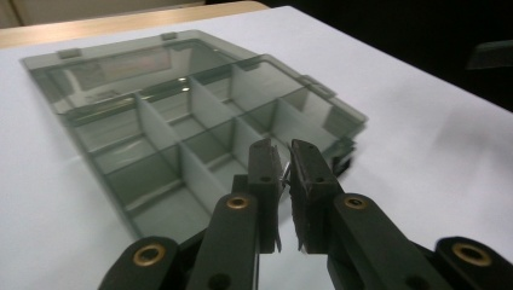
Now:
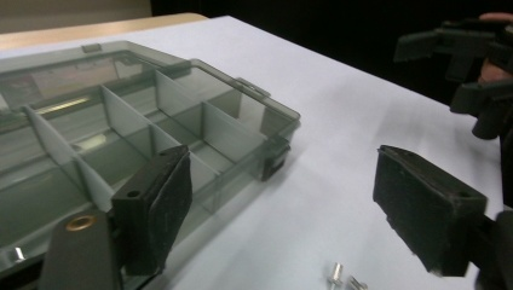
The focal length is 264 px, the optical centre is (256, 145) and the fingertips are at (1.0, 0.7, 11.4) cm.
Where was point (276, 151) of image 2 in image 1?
[343, 151]
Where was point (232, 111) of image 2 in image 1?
[298, 107]
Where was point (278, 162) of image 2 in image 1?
[344, 161]
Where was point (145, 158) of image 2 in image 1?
[222, 145]
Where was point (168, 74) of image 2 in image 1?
[242, 68]
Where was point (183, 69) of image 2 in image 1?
[254, 63]
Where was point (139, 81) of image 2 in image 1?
[218, 73]
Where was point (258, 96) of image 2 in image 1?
[324, 94]
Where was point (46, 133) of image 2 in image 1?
[149, 117]
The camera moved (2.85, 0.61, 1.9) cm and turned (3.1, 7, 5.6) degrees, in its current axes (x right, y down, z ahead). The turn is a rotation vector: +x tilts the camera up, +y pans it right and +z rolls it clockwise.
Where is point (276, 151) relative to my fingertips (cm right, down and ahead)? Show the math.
Match in image 1: (343, 151)
Lens distortion: small
Corrected for the turn = (343, 151) rotated by (-3.1, -7, -5.6) degrees = (309, 158)
Shift in x = 309 - 276 = 33 px
Pixels from centre = 309 - 256 = 53 px
Depth = (focal length * move right - pixels from centre * move ahead) / shift = (264 * 2.85 - 53 * 1.9) / 33 = (752.4 - 100.7) / 33 = 651.7 / 33 = 19.7 cm
Right of the camera = (x - centre x) * depth / focal length = (276 - 256) * 19.7 / 264 = 1.5 cm
Down from the camera = (y - centre y) * depth / focal length = (151 - 145) * 19.7 / 264 = 0.4 cm
From the fingertips = (right, down, depth) - fingertips = (1.5, 0.4, 19.7) - (1.0, 0.7, 11.4) = (0.5, -0.3, 8.3) cm
Would the fingertips close on that exact spot? no
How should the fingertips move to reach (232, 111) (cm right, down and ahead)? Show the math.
Match in image 1: (298, 107)
Lens distortion: small
Corrected for the turn = (298, 107) rotated by (-3.1, -7, -5.6) degrees = (262, 120)
Shift in x = 262 - 232 = 30 px
Pixels from centre = 262 - 256 = 6 px
Depth = (focal length * move right - pixels from centre * move ahead) / shift = (264 * 2.85 - 6 * 1.9) / 30 = (752.4 - 11.4) / 30 = 741 / 30 = 24.7 cm
Right of the camera = (x - centre x) * depth / focal length = (232 - 256) * 24.7 / 264 = -2.2 cm
Down from the camera = (y - centre y) * depth / focal length = (111 - 145) * 24.7 / 264 = -3.2 cm
From the fingertips = (right, down, depth) - fingertips = (-2.2, -3.2, 24.7) - (1.0, 0.7, 11.4) = (-3.2, -3.9, 13.3) cm
Would the fingertips close on that exact spot? no
